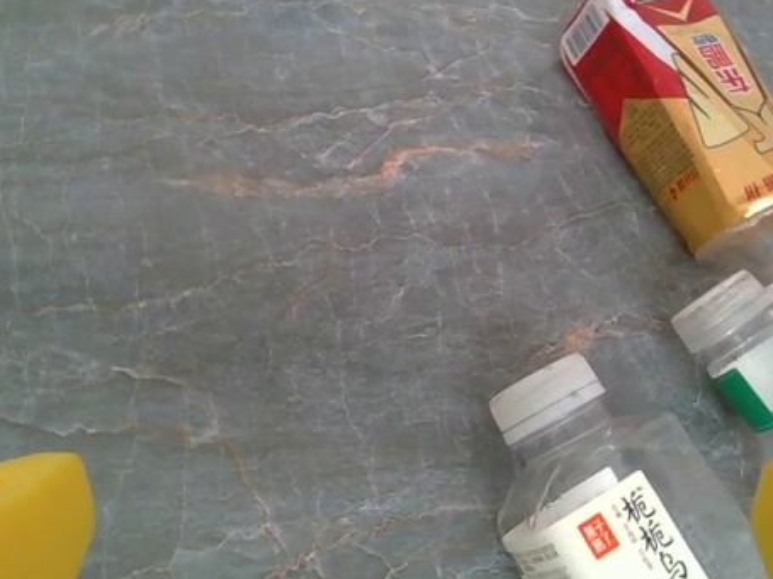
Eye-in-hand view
side offset from the fingertips to the white-labelled bottle seen at (631,545):
6.4 cm to the right.
the white-labelled bottle seen at (631,545) vertical offset from gripper line, end-effector frame:
10.1 cm down.
the white-labelled bottle seen at (631,545) forward separation from the gripper tips along the gripper's pointing direction:
7.4 cm.
